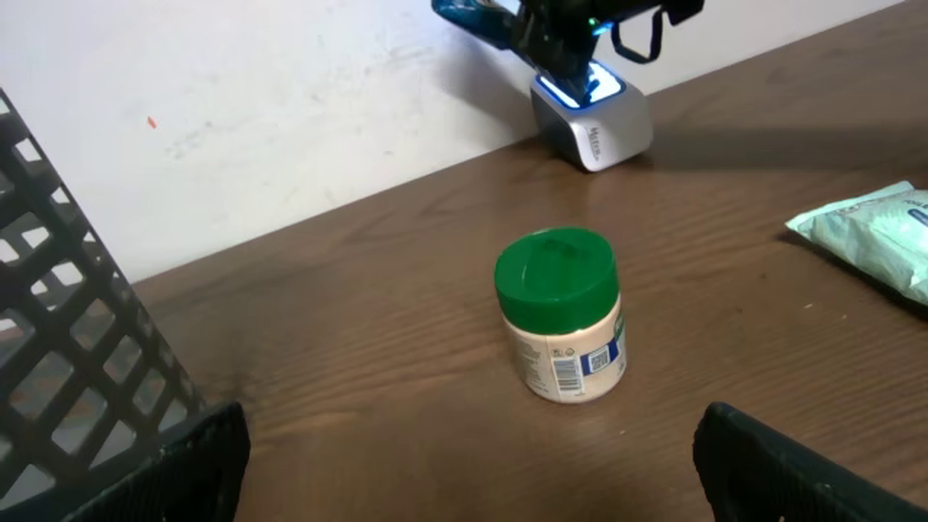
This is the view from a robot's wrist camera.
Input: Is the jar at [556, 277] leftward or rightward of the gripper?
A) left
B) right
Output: B) right
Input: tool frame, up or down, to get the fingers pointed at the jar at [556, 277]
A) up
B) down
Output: B) down
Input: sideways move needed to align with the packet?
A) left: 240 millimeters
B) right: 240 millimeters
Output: B) right: 240 millimeters
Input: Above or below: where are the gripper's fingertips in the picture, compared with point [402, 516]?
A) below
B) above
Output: B) above
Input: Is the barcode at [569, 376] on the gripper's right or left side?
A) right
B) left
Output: A) right
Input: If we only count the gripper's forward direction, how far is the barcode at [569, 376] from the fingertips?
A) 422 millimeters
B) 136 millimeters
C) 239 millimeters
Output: B) 136 millimeters
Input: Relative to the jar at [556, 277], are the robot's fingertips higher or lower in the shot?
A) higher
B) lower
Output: B) lower
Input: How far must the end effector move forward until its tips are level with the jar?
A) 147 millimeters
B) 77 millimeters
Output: A) 147 millimeters
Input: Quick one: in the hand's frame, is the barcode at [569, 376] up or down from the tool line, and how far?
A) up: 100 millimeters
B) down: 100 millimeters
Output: B) down: 100 millimeters
